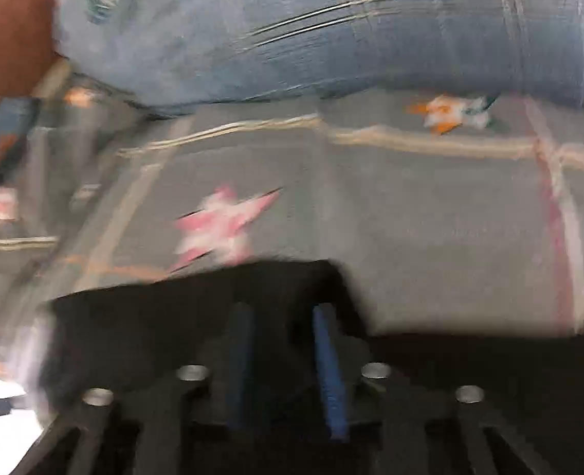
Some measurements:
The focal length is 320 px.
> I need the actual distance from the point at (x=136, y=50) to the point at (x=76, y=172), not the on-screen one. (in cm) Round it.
22 cm
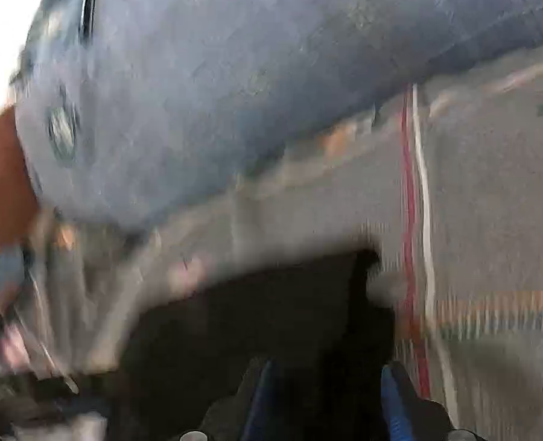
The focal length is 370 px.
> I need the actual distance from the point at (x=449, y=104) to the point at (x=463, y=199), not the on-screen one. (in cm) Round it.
12 cm
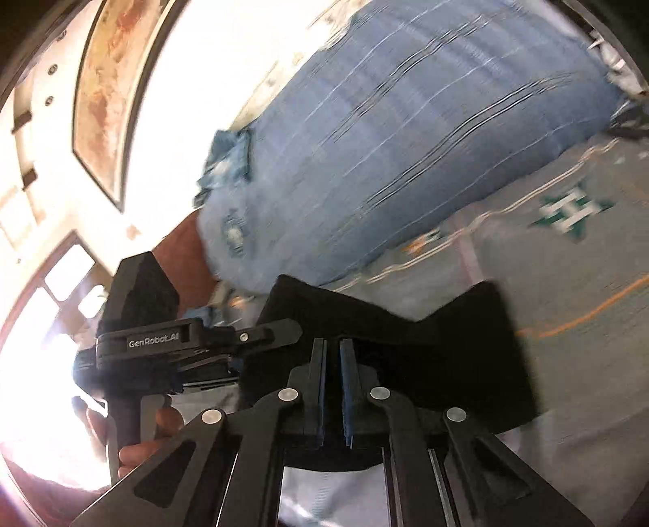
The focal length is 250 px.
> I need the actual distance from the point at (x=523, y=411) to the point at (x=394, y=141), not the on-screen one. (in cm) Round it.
44 cm
